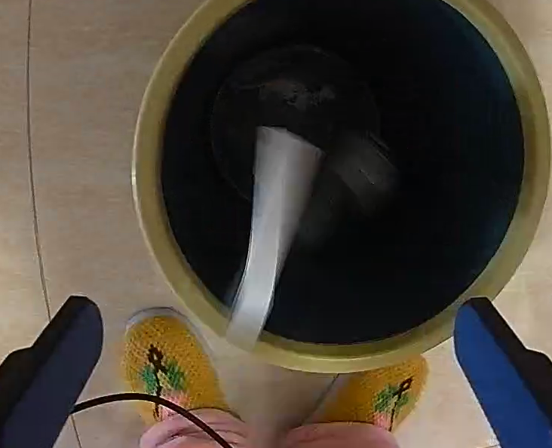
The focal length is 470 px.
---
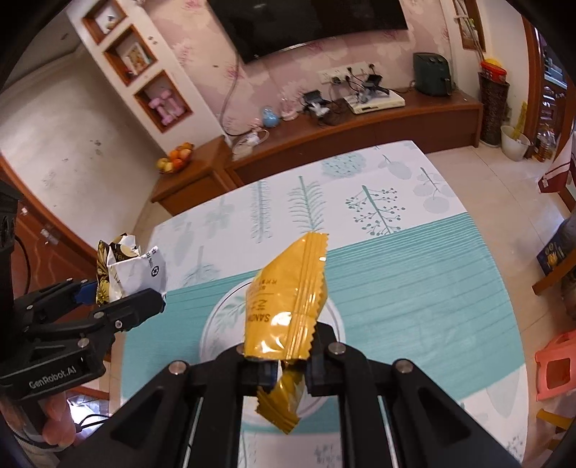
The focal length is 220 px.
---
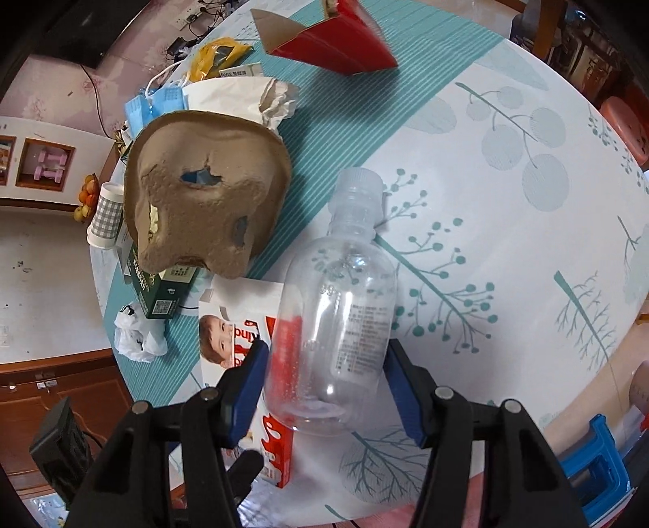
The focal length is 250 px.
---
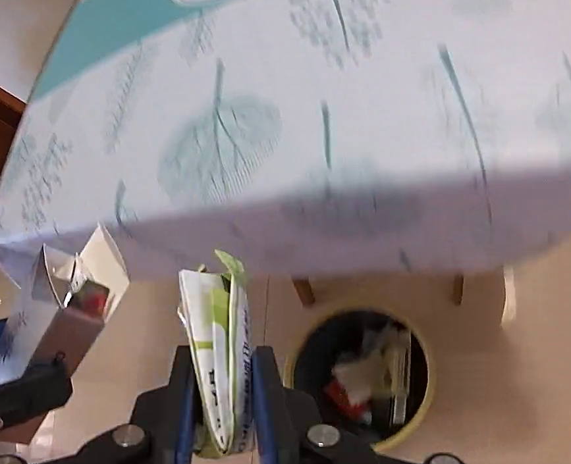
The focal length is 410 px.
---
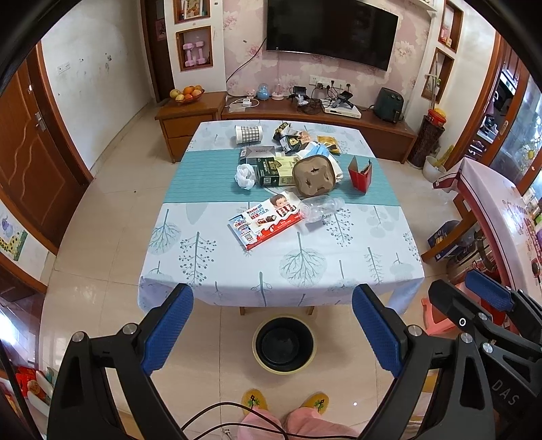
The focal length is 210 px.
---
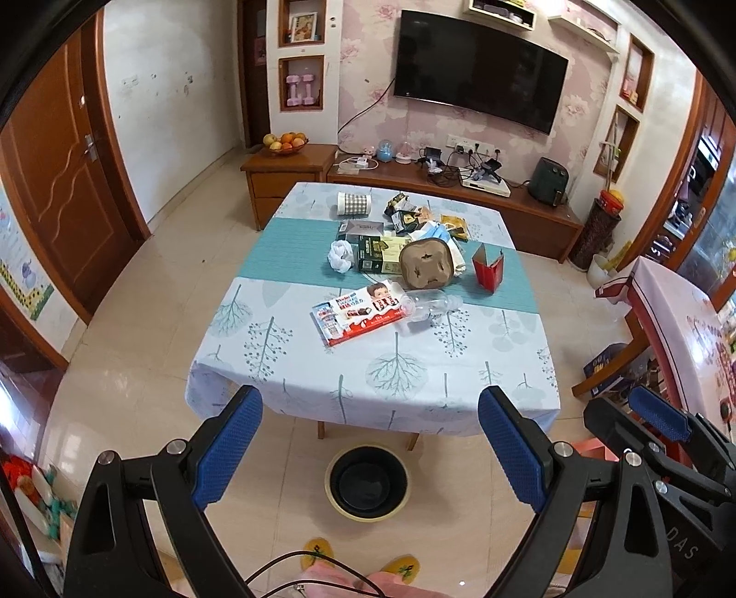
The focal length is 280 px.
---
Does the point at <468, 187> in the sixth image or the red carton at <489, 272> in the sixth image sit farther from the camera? point at <468, 187> in the sixth image
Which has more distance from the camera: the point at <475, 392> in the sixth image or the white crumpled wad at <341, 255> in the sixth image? white crumpled wad at <341, 255> in the sixth image
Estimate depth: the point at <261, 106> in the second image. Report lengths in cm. 123.4
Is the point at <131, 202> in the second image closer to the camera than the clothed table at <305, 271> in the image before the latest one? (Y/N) N
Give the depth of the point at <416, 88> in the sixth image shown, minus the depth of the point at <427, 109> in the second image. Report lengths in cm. 40.3
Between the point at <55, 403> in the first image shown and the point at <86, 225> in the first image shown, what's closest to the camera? point at <55, 403> in the first image shown
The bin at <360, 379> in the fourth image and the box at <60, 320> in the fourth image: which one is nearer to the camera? box
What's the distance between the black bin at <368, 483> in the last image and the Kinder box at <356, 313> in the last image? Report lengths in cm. 71.6
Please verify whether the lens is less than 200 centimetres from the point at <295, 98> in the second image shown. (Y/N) Y
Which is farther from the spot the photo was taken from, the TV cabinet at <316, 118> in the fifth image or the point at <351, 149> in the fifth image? TV cabinet at <316, 118> in the fifth image
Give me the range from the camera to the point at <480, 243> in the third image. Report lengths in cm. 11.3
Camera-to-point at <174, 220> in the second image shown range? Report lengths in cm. 49.9
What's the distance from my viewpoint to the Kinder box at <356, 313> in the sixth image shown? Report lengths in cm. 50.1
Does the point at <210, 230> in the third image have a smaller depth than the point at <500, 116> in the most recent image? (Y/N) Y
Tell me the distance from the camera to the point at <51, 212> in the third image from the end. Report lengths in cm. 33.5
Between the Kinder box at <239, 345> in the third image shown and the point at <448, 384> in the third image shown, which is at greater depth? Kinder box at <239, 345> in the third image shown
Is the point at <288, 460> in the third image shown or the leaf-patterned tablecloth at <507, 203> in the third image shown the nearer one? leaf-patterned tablecloth at <507, 203> in the third image shown
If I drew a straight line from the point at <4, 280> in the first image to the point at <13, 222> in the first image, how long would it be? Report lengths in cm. 7.6
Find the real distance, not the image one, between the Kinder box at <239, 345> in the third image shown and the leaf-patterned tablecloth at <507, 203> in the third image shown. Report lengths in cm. 19.9
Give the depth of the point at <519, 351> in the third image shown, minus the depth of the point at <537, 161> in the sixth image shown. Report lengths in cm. -145.8
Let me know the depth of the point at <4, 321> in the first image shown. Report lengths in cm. 49.7
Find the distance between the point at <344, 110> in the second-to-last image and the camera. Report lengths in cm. 144.0
